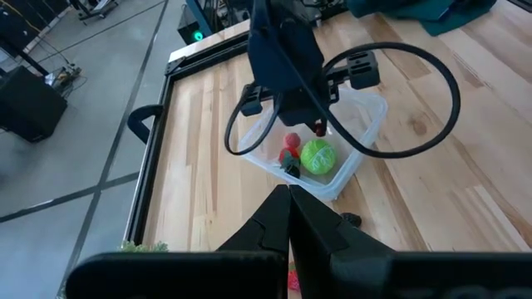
To fit around the bright green ball, the fingers should spread 2.0 in.
Looking through the camera, the bright green ball is about 15.3 in away.
